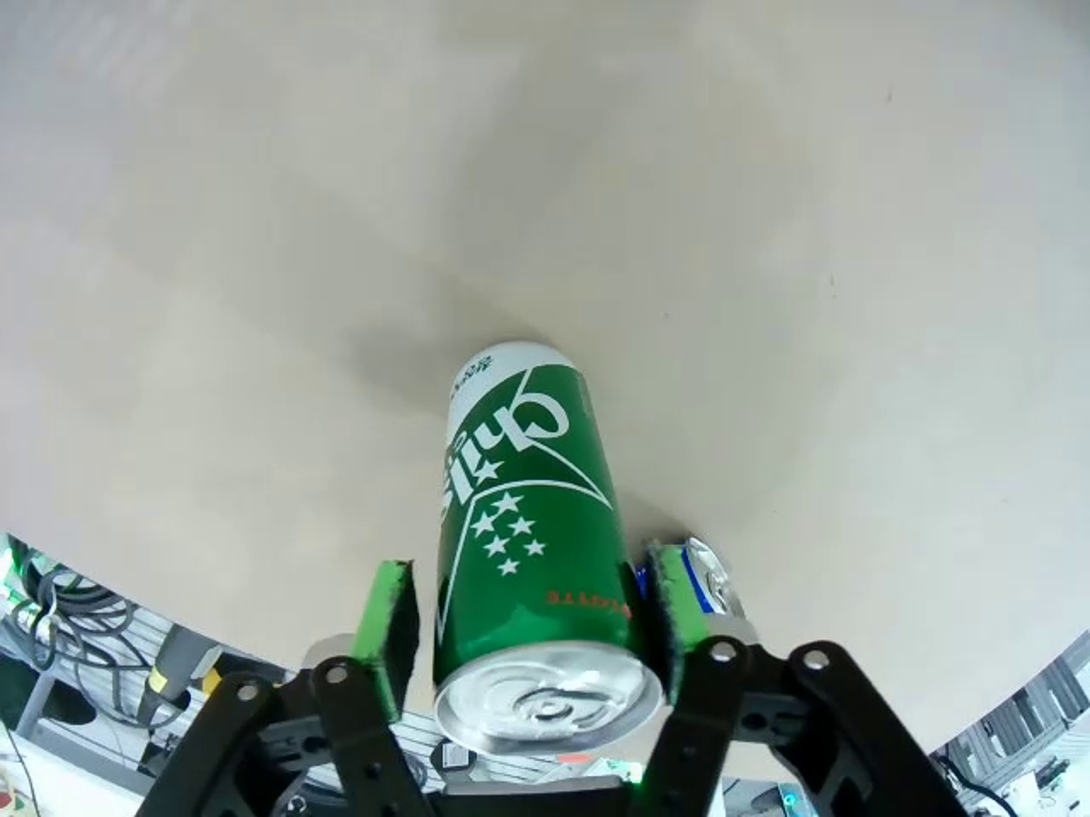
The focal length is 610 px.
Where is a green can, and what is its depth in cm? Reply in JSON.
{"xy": [542, 673], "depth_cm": 10.9}
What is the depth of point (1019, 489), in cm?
29.8
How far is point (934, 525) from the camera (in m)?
0.303
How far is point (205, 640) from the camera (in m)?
0.473
